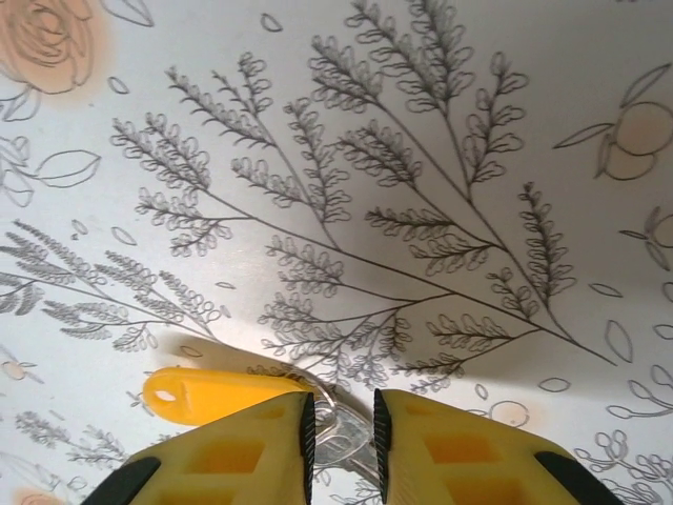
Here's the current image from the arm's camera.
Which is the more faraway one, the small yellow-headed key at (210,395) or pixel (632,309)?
the small yellow-headed key at (210,395)
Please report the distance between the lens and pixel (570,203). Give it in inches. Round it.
around 3 inches
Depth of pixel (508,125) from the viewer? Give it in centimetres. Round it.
around 7 centimetres
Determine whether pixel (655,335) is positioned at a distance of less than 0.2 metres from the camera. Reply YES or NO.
YES
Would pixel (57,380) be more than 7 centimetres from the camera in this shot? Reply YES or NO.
YES
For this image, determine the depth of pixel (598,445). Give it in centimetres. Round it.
around 10 centimetres
